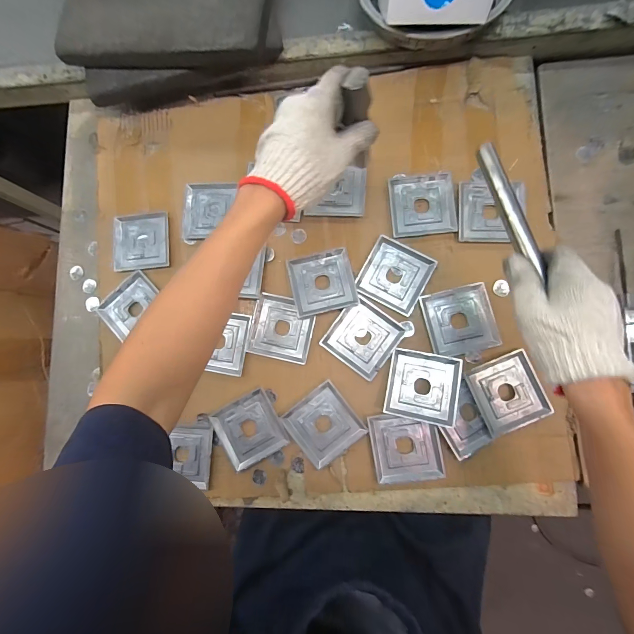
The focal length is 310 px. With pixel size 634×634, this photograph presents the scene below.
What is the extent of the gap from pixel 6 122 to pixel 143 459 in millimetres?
1647

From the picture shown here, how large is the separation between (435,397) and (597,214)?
33.7 centimetres

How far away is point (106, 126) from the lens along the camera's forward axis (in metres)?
0.510

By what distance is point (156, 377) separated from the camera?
0.256 metres

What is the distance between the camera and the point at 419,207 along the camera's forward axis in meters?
0.458

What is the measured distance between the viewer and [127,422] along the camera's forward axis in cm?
25.0

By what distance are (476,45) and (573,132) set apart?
19.1cm

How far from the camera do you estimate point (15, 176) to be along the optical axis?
1281 mm

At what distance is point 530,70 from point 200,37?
484mm

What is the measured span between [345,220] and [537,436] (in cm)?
39.2

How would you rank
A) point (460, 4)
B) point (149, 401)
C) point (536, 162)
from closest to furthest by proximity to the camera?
point (149, 401), point (460, 4), point (536, 162)

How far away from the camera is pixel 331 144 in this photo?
0.995 feet

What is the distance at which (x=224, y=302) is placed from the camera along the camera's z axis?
0.968 feet

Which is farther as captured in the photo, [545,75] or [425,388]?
[545,75]

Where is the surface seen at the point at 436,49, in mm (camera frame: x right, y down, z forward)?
(170, -381, 449)

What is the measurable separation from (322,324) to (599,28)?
56.8 centimetres

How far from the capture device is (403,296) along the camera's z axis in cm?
44.6

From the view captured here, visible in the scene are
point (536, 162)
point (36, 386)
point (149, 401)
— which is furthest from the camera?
point (36, 386)

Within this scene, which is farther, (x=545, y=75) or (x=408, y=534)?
(x=545, y=75)

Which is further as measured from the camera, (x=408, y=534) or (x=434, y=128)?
(x=434, y=128)

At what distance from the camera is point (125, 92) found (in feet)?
1.549

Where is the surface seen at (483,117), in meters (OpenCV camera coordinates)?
(0.245, -0.293, 0.464)

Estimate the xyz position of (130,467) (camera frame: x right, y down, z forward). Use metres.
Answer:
(-0.150, 0.121, 0.251)
